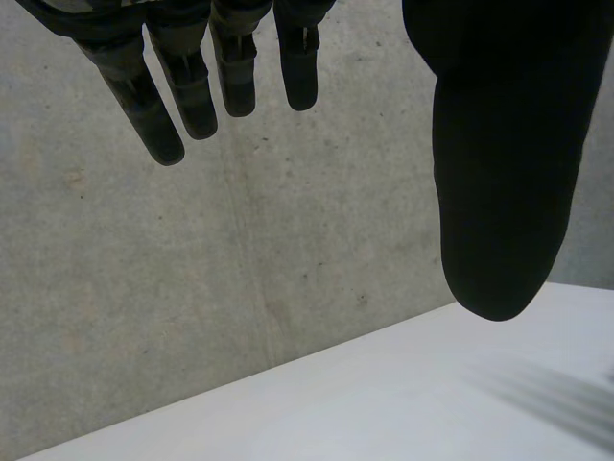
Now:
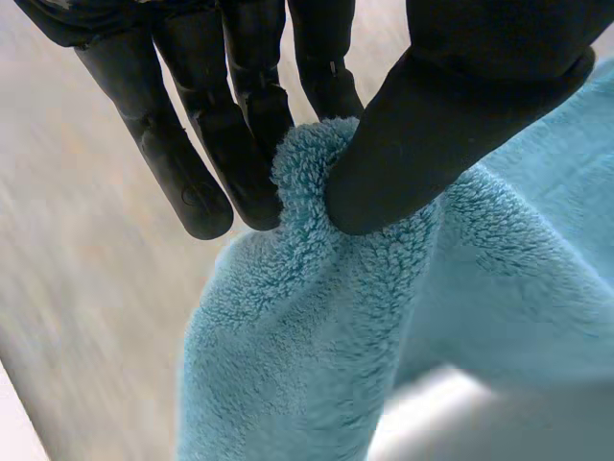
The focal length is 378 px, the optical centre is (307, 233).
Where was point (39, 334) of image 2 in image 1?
out of view
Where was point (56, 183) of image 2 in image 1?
out of view
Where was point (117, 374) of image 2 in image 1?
out of view
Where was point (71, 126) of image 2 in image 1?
out of view
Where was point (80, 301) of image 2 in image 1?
out of view
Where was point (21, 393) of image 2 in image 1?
out of view
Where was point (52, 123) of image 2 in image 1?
out of view
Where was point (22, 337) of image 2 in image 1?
out of view
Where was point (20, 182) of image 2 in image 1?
out of view
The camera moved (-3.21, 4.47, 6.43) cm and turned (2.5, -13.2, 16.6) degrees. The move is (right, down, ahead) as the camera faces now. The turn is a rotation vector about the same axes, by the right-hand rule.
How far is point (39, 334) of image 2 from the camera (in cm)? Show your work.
Same point in image 1: out of view, so can't triangulate
Depth ≈ 56.3 cm
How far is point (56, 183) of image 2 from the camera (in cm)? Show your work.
Same point in image 1: out of view, so can't triangulate
Depth ≈ 59.0 cm
